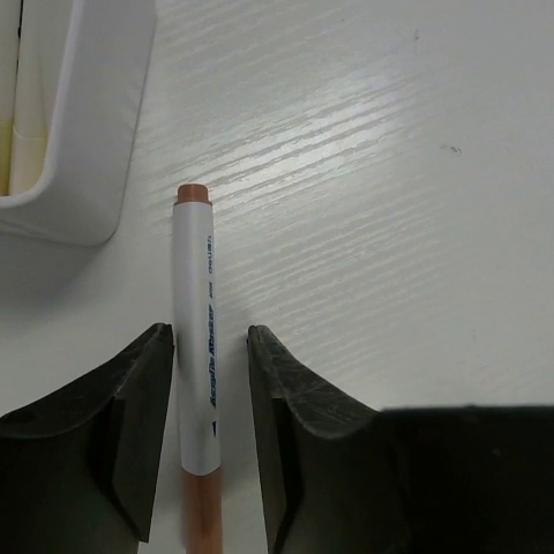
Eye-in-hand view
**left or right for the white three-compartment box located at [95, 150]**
left

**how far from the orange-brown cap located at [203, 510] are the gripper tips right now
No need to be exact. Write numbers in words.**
six centimetres

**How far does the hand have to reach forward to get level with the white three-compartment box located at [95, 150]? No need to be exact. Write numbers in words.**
one centimetre

